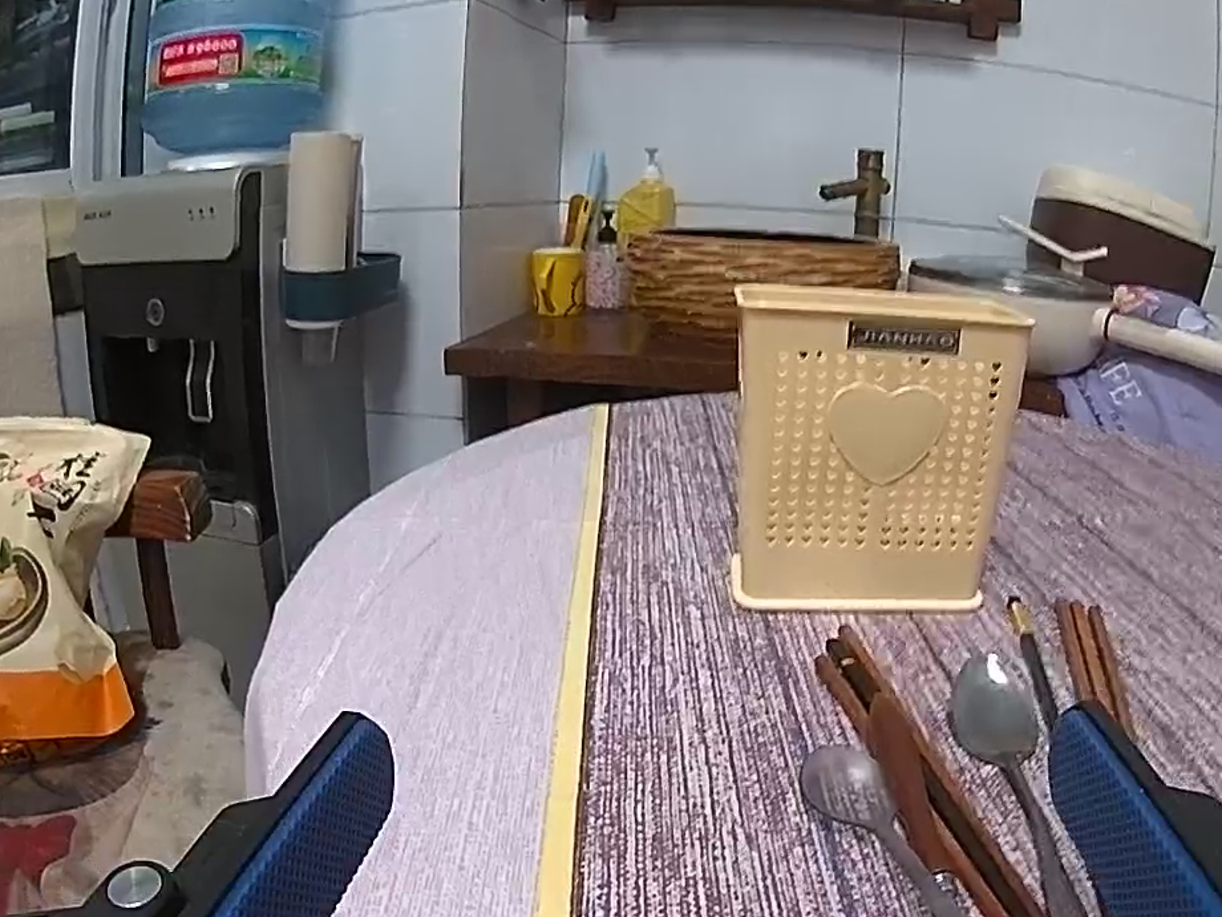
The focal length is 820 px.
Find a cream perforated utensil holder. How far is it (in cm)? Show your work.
Position in the image: (875, 403)
Edges: (740, 446), (1007, 451)
Size in pixels = √((1007 - 740)² + (451 - 446)²) = 267 px
Real size ≈ 13.2 cm
Distance = focal length × real size / size in pixels = 820 × 13.2 / 267 = 40.5 cm
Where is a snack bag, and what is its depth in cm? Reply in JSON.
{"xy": [35, 499], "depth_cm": 39.4}
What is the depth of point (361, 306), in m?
0.922
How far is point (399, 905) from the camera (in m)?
0.216
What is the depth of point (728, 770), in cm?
29.5
